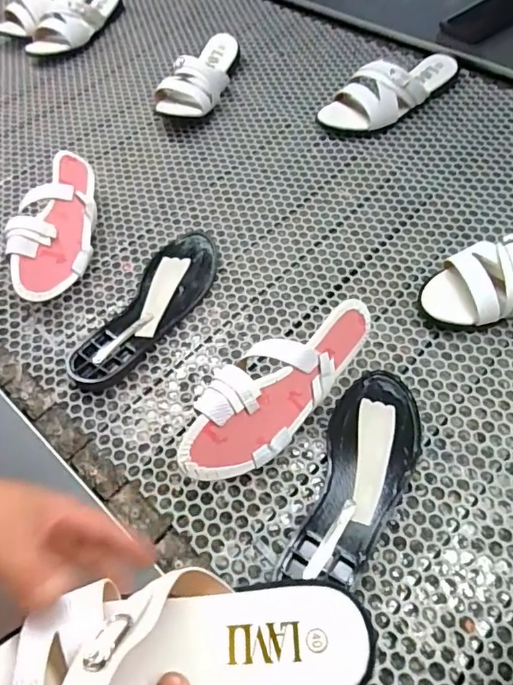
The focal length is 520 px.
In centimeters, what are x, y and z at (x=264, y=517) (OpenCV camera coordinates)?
(0.7, 16.6, 49.1)

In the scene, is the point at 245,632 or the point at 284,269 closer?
the point at 245,632

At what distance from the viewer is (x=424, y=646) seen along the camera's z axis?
423 millimetres

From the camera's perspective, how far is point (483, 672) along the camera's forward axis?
0.410 metres

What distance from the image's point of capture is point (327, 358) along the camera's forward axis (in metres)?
0.517

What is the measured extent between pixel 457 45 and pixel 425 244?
436 mm

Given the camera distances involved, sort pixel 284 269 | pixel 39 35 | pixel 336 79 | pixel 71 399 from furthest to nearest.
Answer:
pixel 39 35, pixel 336 79, pixel 284 269, pixel 71 399

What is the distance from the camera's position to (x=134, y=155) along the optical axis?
0.826 meters

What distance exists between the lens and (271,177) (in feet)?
2.520

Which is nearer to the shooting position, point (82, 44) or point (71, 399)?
point (71, 399)

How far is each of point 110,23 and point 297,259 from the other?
2.385 ft

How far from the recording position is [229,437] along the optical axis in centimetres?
48.0

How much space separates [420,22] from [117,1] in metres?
0.605

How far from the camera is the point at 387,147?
772 millimetres

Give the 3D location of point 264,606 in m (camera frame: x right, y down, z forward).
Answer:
(0.005, 0.157, 0.309)

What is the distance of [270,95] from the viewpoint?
2.884 feet

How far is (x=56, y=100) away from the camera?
0.930 meters

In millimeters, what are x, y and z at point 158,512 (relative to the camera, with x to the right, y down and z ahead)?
(-95, 164, 500)

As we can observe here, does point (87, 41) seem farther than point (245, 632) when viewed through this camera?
Yes

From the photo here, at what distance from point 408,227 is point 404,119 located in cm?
21.4

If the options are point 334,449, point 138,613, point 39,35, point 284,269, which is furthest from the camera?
point 39,35

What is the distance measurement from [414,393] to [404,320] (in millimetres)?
97

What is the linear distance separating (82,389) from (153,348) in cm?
9.2
